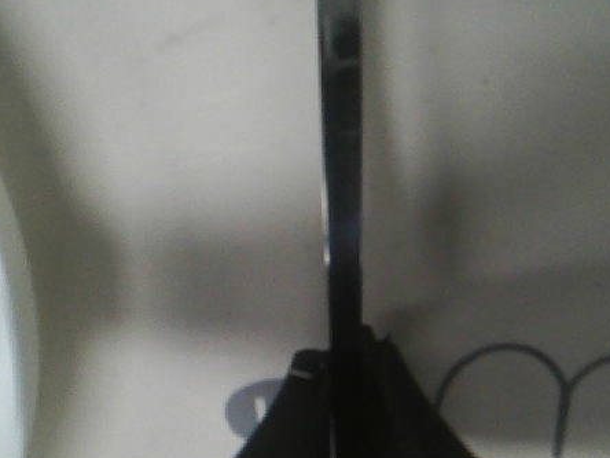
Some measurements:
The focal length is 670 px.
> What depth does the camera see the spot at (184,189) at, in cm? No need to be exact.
13 centimetres
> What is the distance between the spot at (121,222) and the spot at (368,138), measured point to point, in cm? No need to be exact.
5 centimetres
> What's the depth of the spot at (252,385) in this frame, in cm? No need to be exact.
14 centimetres
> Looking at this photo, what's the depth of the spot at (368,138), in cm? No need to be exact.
12 centimetres
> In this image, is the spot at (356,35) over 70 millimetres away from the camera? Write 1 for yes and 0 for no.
1
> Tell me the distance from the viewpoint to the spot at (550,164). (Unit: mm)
117 millimetres
